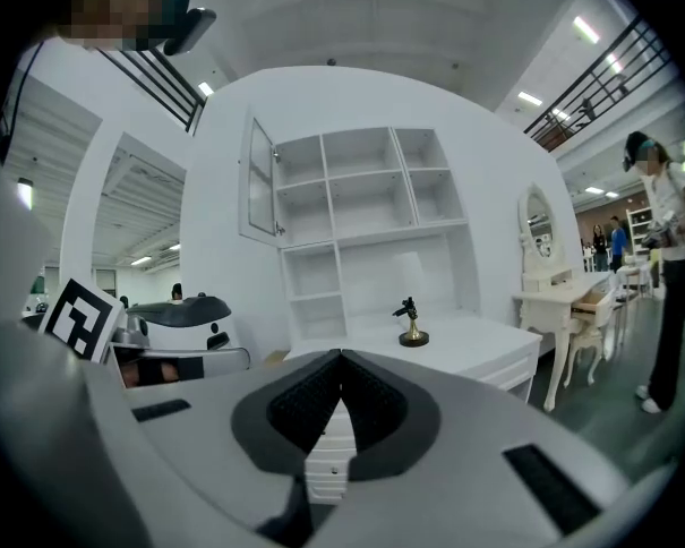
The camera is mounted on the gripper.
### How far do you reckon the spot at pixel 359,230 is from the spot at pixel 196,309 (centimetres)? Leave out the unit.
99.7

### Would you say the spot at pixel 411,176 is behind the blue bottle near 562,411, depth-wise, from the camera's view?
not in frame

